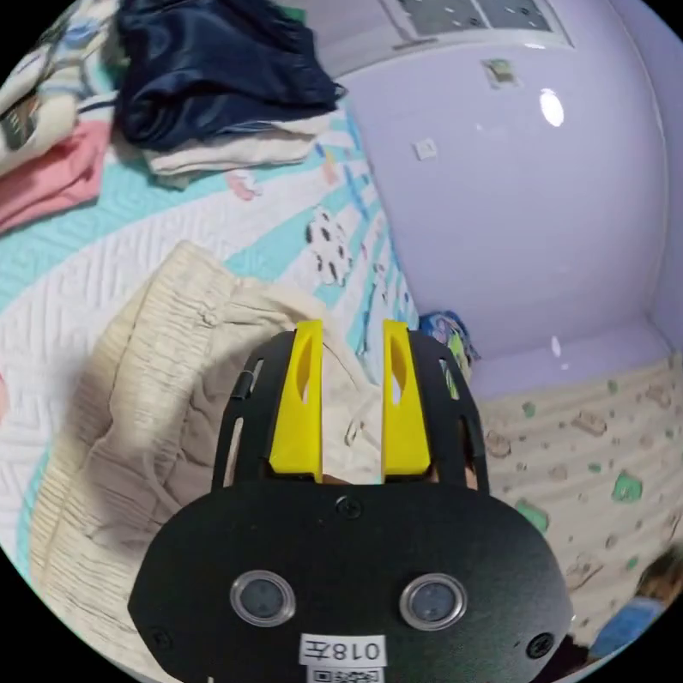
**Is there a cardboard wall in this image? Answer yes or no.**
no

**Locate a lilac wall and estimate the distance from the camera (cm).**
525,229, 105.4 cm

